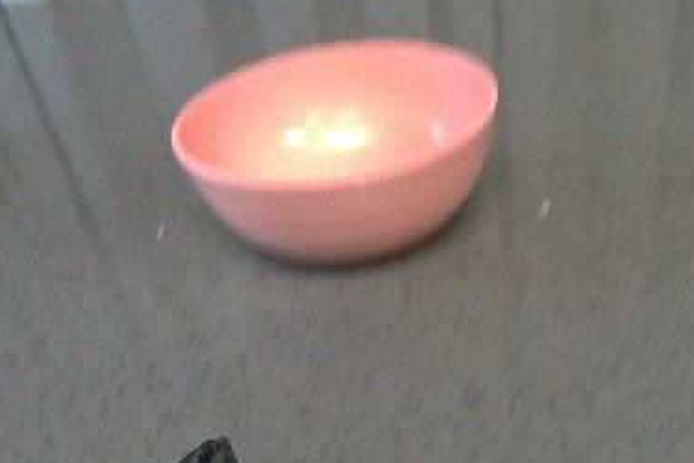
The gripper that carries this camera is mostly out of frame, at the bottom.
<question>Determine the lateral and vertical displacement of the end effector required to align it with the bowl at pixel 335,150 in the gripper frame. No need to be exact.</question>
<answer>left: 7 cm, down: 6 cm</answer>
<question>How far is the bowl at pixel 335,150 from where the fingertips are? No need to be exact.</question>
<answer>29 cm</answer>
